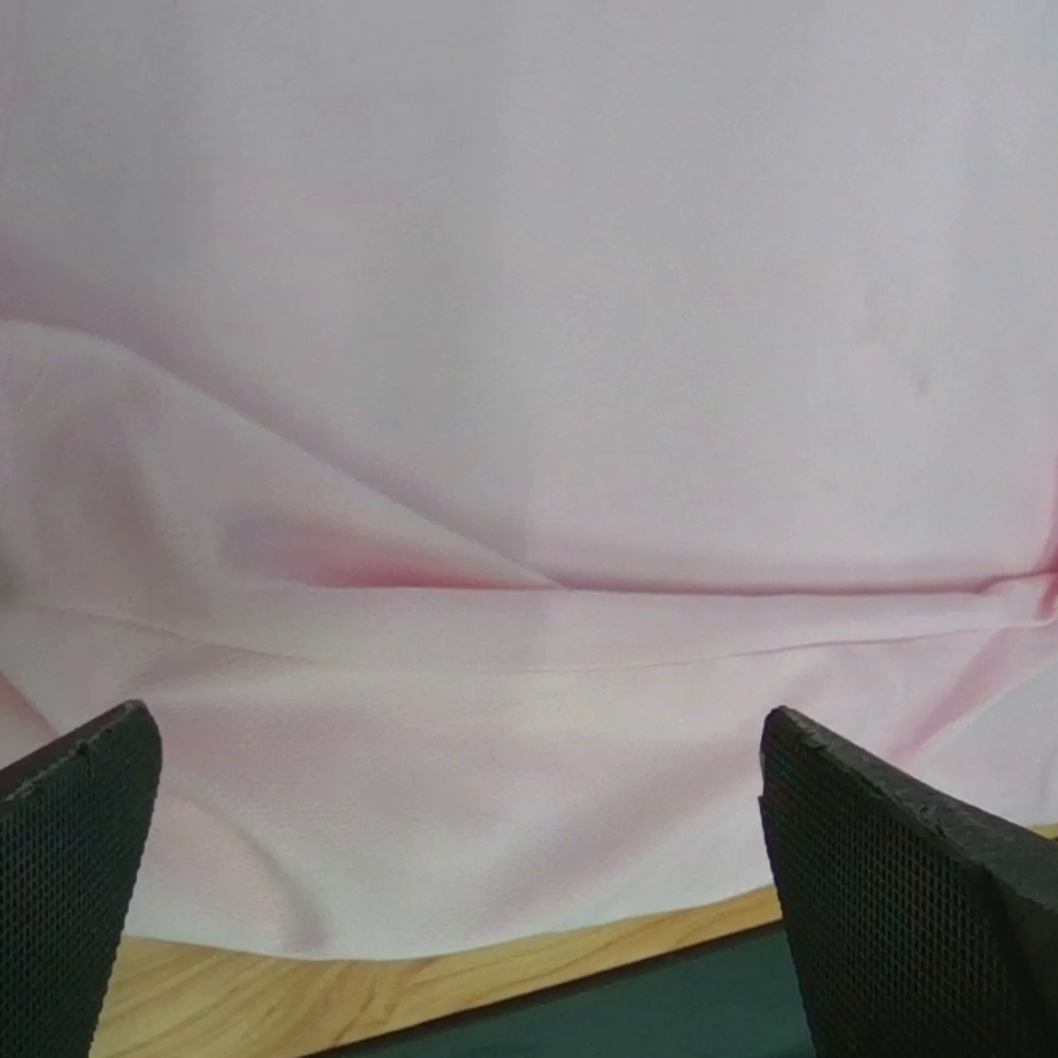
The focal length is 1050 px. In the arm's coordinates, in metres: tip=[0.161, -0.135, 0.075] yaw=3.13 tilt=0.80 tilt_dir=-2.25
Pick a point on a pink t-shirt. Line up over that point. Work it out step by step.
Pink t-shirt: pixel (487, 388)
Where the gripper would land: (273, 606)
Offset right in the image ≈ 0.048 m
Offset up in the image ≈ 0.040 m
Image right, in the arm's axes = (cos(yaw), sin(yaw)) = (cos(3.13), sin(3.13)) = (-1.000, 0.012)
Image up, in the arm's axes = (-sin(yaw), cos(yaw)) = (-0.012, -1.000)
Move = offset right × image right + offset up × image up = 0.048 × (-1.000, 0.012) + 0.040 × (-0.012, -1.000) = (-0.048, -0.039) m
Target = tip + move = (0.161, -0.135) + (-0.048, -0.039) = (0.113, -0.174) m
Distance to move = √((-0.048)² + (-0.039)²) = 0.062 m
Lined up already (within 0.02 m)? 0.062 ≥ 0.02, so no
